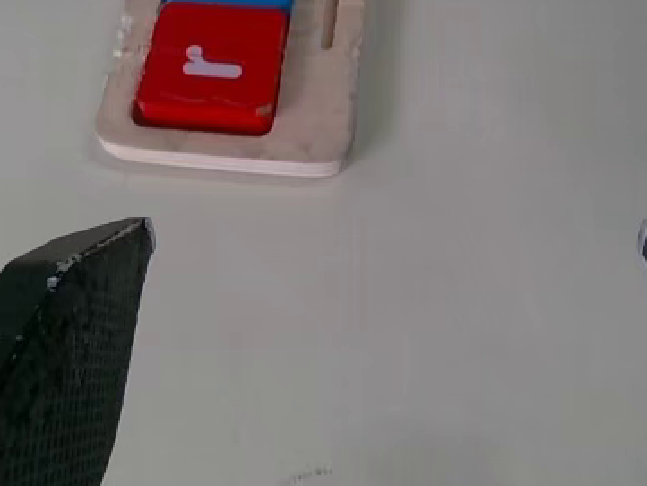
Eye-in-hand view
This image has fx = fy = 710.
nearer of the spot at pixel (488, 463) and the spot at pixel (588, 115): The spot at pixel (488, 463).
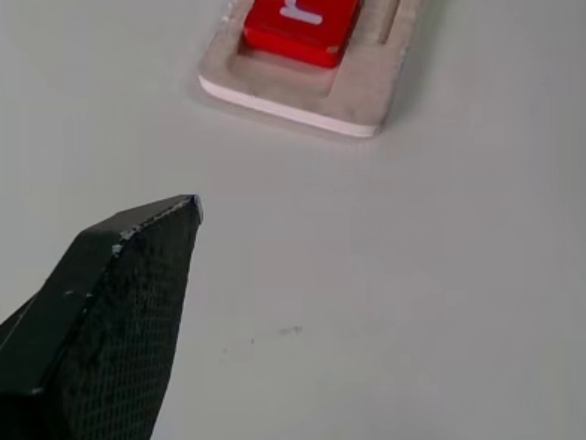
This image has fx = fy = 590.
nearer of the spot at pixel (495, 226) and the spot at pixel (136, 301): The spot at pixel (136, 301).
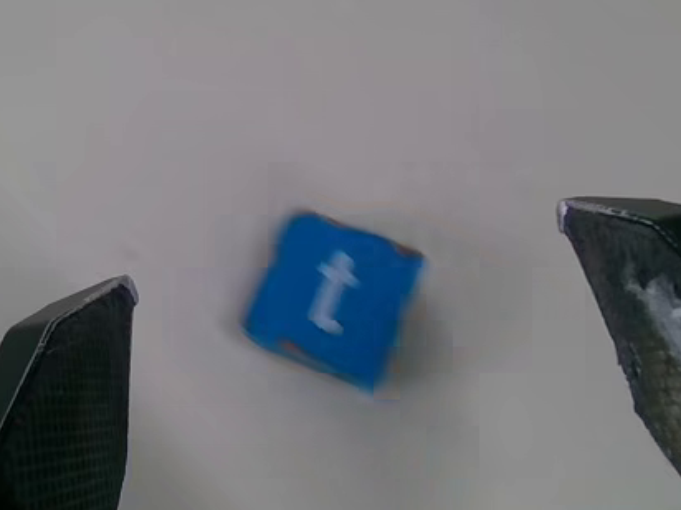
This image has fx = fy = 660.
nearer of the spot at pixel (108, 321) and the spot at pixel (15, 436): The spot at pixel (15, 436).
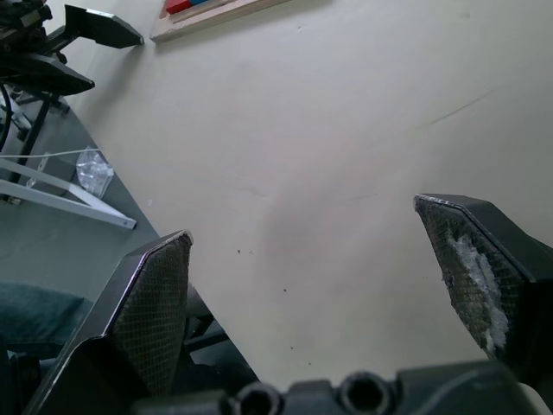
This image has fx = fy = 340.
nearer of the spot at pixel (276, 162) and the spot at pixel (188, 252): The spot at pixel (188, 252).
